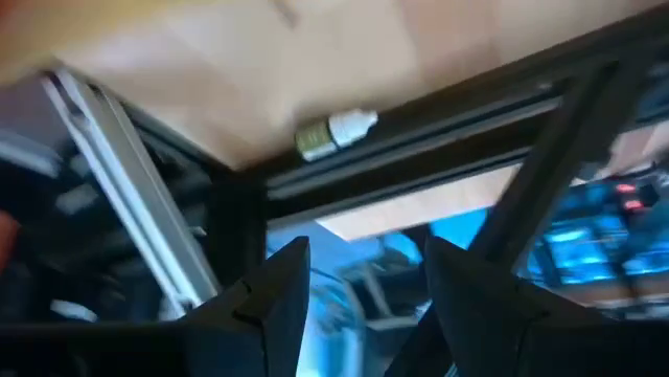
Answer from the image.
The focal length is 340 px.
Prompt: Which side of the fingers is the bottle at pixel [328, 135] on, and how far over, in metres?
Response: 0.015m to the left

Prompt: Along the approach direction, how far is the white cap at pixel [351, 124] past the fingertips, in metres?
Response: ~0.097m

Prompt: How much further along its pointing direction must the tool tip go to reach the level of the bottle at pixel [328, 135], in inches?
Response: ~3.8in

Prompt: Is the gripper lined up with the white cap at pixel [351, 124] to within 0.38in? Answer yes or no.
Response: no

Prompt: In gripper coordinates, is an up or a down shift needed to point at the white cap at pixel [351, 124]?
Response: up

